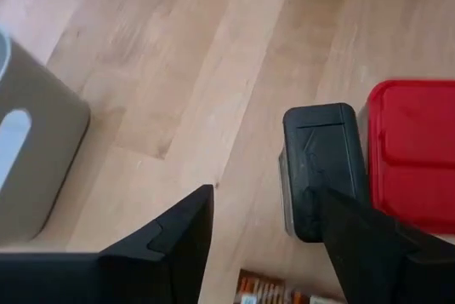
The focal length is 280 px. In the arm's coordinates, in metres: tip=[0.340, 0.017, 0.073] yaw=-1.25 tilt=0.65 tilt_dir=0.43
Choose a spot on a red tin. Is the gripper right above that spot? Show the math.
Red tin: pixel (436, 155)
Going straight down, the gripper lands at: (264, 216)
Error right in the image ≈ 0.069 m
Error up in the image ≈ 0.017 m
Image right, in the arm's axes = (cos(yaw), sin(yaw)) = (cos(-1.25), sin(-1.25)) = (0.315, -0.949)
Image up, in the arm's axes = (-sin(yaw), cos(yaw)) = (0.949, 0.315)
Move = error right · image right + error up · image up = 0.069 · (0.315, -0.949) + 0.017 · (0.949, 0.315) = (0.038, -0.060) m
New position = tip + move = (0.340, 0.017) + (0.038, -0.060) = (0.378, -0.043) m
Length of the move = √(0.038² + (-0.060)²) = 0.071 m
Lined up (within 0.02 m)? 0.071 ≥ 0.02, so no
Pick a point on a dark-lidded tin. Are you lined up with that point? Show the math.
Dark-lidded tin: pixel (321, 169)
Going straight down, the gripper lands at: (264, 216)
Error right in the image ≈ 0.024 m
Error up in the image ≈ 0.013 m
Image right, in the arm's axes = (cos(yaw), sin(yaw)) = (cos(-1.25), sin(-1.25)) = (0.315, -0.949)
Image up, in the arm's axes = (-sin(yaw), cos(yaw)) = (0.949, 0.315)
Move = error right · image right + error up · image up = 0.024 · (0.315, -0.949) + 0.013 · (0.949, 0.315) = (0.020, -0.019) m
New position = tip + move = (0.340, 0.017) + (0.020, -0.019) = (0.360, -0.002) m
Length of the move = √(0.020² + (-0.019)²) = 0.028 m
Lined up (within 0.02 m)? 0.028 ≥ 0.02, so no
